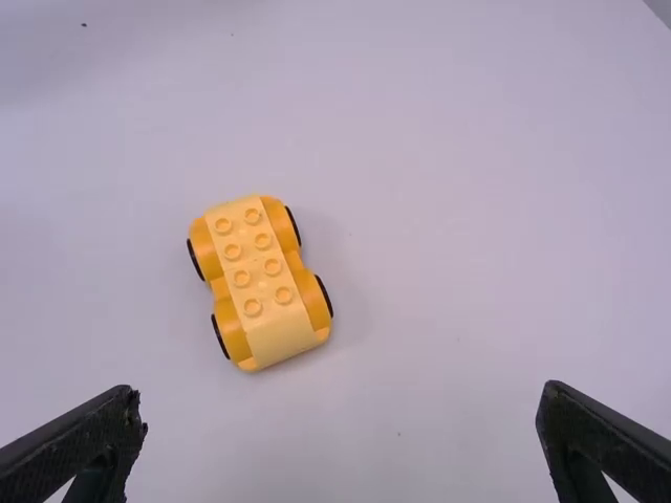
**Compute the real length of the paler yellow block near column 274, row 311.
(A) 0.17 meters
(B) 0.09 meters**
B

